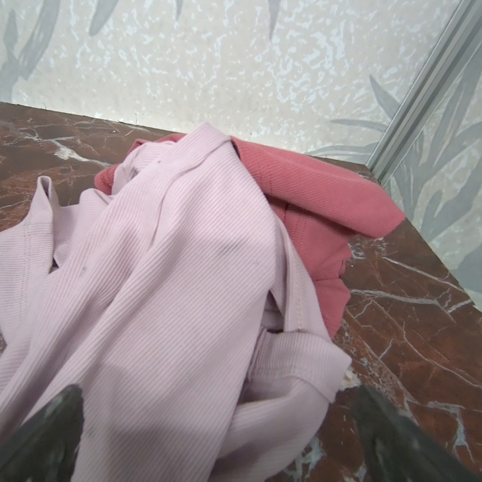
the lilac cloth at (152, 292) fingertip range: 4.7 centimetres
gripper line-up move for the rose cloth at (319, 196): right: 6.8 centimetres, up: 3.5 centimetres
depth reading for the rose cloth at (319, 196): 17.1 centimetres
